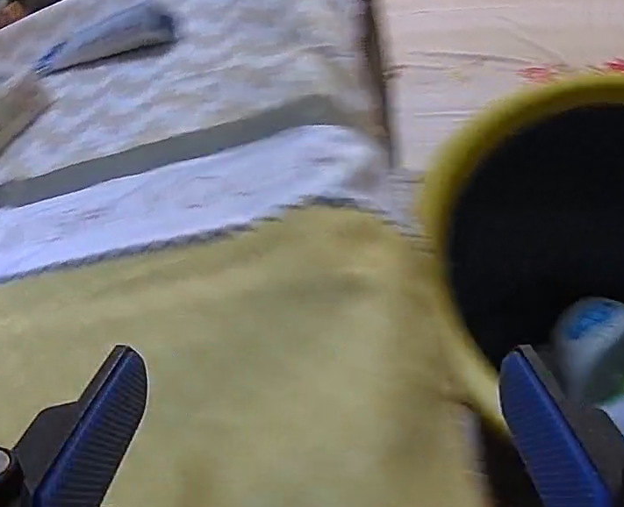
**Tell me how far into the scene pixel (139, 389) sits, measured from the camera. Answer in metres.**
0.115 metres

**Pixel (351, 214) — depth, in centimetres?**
19.5 centimetres

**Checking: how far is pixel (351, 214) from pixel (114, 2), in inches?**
12.6 inches

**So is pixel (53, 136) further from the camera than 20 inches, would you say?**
No

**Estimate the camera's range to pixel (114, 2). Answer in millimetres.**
385 millimetres

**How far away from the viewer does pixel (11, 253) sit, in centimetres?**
22.7 centimetres

